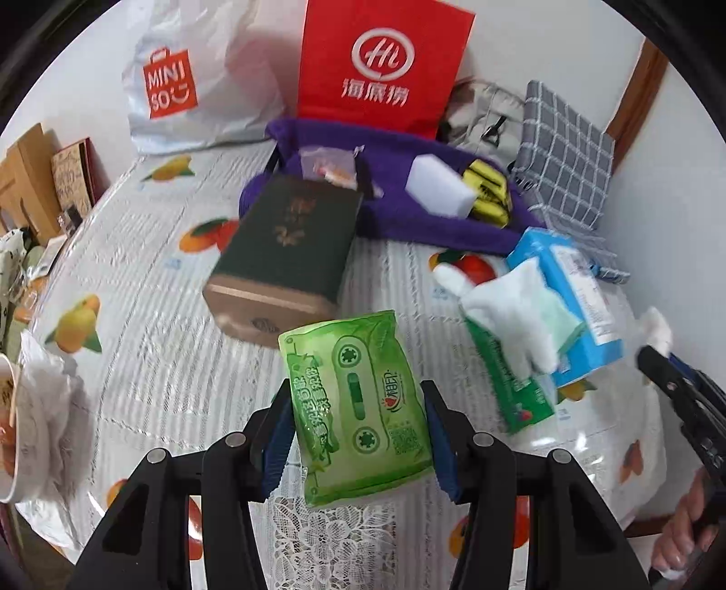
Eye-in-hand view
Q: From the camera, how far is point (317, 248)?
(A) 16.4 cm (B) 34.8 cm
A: A
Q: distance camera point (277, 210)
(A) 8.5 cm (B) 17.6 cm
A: B
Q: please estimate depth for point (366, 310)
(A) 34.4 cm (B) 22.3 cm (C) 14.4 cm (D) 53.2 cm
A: B
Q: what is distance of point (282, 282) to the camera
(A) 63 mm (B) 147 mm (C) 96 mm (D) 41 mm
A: B
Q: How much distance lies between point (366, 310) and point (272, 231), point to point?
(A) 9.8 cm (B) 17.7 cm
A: A
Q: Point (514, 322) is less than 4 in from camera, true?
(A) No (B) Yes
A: A
